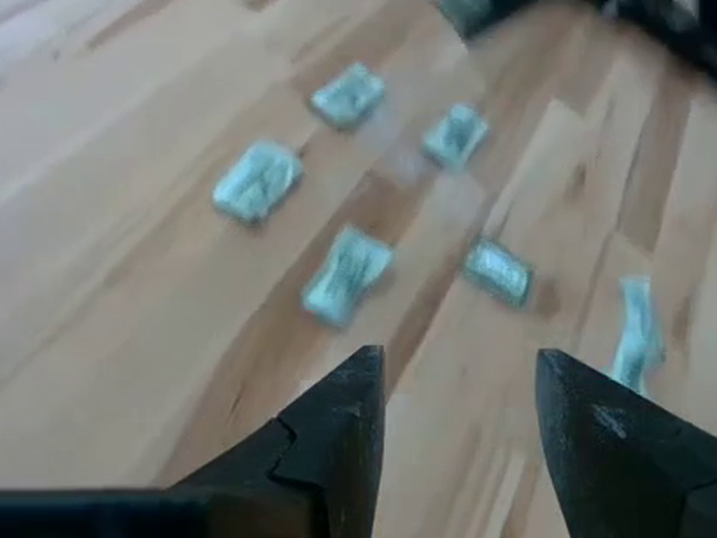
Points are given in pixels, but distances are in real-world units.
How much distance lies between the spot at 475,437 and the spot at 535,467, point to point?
4 cm
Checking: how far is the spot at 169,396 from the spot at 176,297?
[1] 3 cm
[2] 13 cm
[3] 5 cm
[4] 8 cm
3
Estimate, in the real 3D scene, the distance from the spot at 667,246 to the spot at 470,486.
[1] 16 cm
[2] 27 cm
2
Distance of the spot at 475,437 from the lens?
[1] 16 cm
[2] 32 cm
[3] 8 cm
2
